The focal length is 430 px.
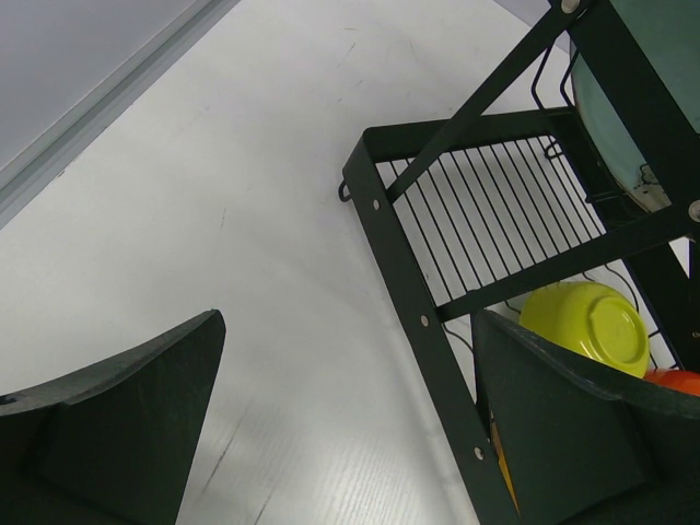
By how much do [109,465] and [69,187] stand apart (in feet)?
1.003

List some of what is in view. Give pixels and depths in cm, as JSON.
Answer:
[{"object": "table", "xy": [350, 371], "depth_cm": 33.5}]

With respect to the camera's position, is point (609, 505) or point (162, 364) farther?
point (162, 364)

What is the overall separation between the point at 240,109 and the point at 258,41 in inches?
3.58

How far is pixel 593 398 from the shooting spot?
0.248 ft

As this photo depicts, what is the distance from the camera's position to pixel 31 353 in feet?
0.896

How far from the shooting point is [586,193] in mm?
480

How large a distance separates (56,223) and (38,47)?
0.137 meters

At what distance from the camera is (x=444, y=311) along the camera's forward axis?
0.953 feet

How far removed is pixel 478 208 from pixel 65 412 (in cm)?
40.9

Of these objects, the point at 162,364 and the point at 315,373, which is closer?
the point at 162,364

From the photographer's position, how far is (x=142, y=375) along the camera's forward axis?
9.2 centimetres

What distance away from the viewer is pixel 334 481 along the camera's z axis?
0.303 m

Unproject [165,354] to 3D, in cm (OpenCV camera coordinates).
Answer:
(-4.5, 2.1, 10.3)

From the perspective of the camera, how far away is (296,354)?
1.071ft

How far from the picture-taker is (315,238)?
1.202 feet

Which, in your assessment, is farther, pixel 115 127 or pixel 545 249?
pixel 545 249

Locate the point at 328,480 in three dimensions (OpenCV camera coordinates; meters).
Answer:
(-0.017, 0.150, 0.302)
